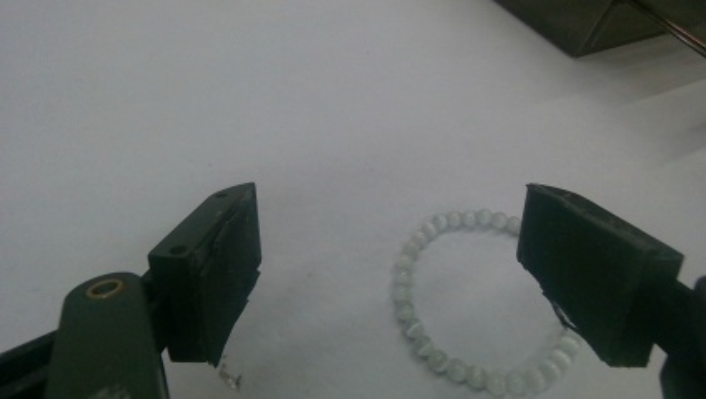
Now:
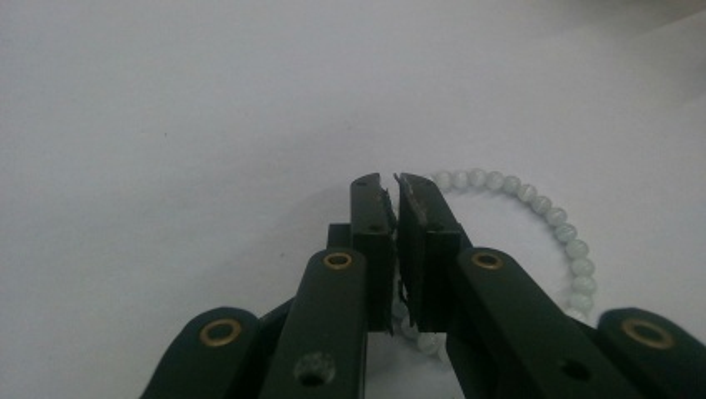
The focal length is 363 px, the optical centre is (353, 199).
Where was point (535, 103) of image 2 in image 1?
[534, 157]
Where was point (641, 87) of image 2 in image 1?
[628, 148]
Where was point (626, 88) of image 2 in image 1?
[615, 149]
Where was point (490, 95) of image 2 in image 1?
[494, 147]
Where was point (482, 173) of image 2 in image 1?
[488, 213]
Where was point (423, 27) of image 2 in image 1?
[436, 87]
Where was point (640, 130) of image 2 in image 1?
[627, 185]
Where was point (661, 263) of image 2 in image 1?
hidden
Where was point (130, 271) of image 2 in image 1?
hidden
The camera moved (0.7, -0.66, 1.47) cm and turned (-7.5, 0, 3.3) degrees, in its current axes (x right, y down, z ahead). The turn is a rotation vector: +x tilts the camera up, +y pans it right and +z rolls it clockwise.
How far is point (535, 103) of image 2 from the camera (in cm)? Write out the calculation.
In image 1: (534, 157)
Lens distortion: small
Corrected for the turn = (534, 157) rotated by (7.5, 0, -3.3) degrees = (535, 97)
Parallax in y = 97 - 103 = -6 px, too small to triangulate
Depth: about 14.3 cm
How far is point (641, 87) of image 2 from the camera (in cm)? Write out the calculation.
In image 1: (628, 148)
Lens distortion: small
Corrected for the turn = (628, 148) rotated by (7.5, 0, -3.3) degrees = (632, 82)
Parallax in x = 632 - 641 = -9 px, too small to triangulate
Depth: about 15.1 cm
